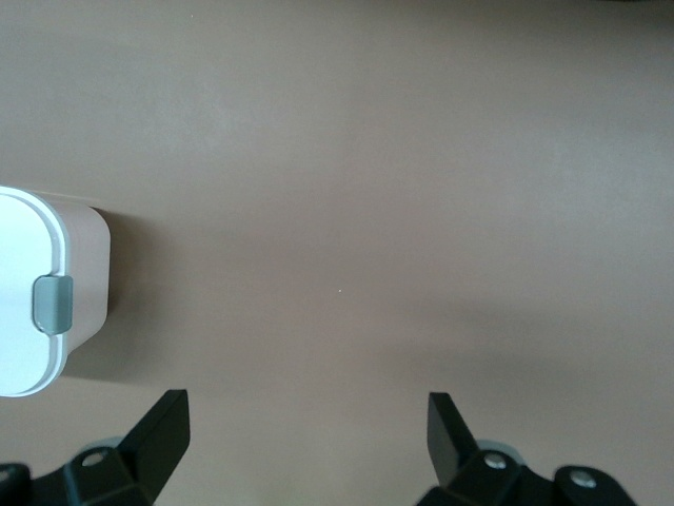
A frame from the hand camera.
(1) How far are the tips of the gripper jaws from the lid? (in inches) Just the number.
Solution: 16.8
